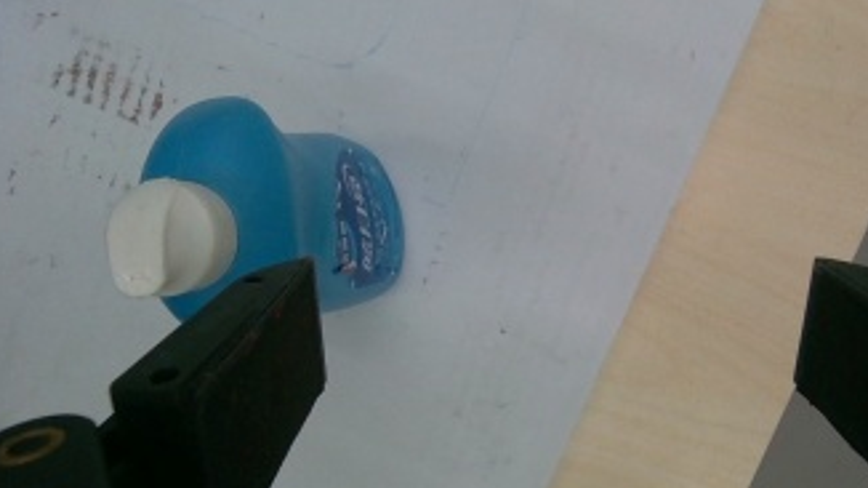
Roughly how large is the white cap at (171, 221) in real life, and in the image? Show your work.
Real size ≈ 3.2 cm
Edges: (171, 180), (171, 294)
Size in the image = 294 - 180 = 114 px
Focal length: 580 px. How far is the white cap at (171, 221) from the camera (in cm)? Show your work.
Depth = focal length · real size / size in the image = 580 · 3.2 / 114 = 16.3 cm
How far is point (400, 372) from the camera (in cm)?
35.2
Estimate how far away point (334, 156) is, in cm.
26.7
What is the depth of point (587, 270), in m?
0.34
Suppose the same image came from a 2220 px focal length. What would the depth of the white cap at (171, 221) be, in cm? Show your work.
Depth = focal length · real size / size in the image = 2220 · 3.2 / 114 = 62.3 cm
